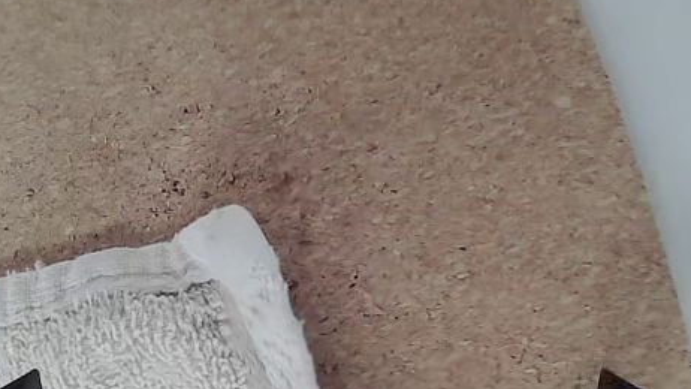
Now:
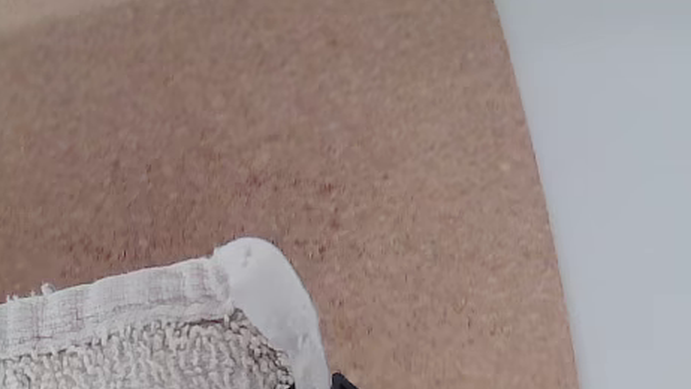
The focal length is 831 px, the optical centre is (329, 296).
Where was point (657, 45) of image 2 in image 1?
out of view
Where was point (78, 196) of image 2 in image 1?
out of view
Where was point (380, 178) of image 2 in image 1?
[362, 150]
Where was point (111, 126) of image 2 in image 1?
out of view
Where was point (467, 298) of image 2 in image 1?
[524, 333]
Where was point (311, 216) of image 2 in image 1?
[264, 229]
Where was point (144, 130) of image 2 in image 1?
[17, 133]
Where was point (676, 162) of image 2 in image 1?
out of view
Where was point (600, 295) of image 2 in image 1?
out of view
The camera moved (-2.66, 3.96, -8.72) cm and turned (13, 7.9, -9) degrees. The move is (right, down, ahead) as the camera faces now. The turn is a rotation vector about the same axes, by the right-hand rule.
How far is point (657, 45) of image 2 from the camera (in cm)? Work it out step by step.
Same point in image 1: out of view, so can't triangulate
Depth: about 23.5 cm
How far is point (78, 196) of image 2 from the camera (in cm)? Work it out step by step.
Same point in image 1: out of view, so can't triangulate
Depth: about 23.6 cm
